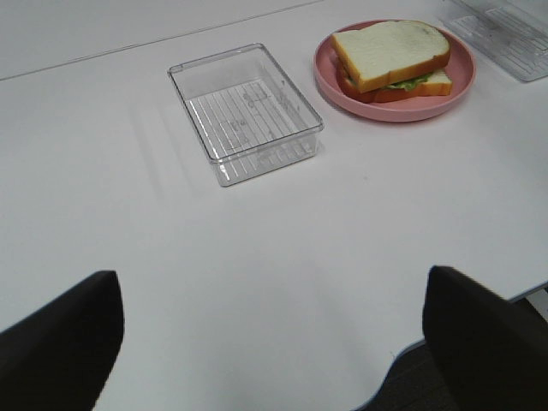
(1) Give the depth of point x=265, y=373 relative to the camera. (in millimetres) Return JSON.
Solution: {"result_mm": 341}
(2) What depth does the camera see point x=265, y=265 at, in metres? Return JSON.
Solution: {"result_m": 0.41}
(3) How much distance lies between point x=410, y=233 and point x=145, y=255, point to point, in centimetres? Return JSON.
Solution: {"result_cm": 26}
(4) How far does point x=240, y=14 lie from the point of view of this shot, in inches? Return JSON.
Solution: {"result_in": 29}
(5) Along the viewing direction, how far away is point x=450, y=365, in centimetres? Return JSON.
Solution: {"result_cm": 11}
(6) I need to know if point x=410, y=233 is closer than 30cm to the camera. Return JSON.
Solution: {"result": false}
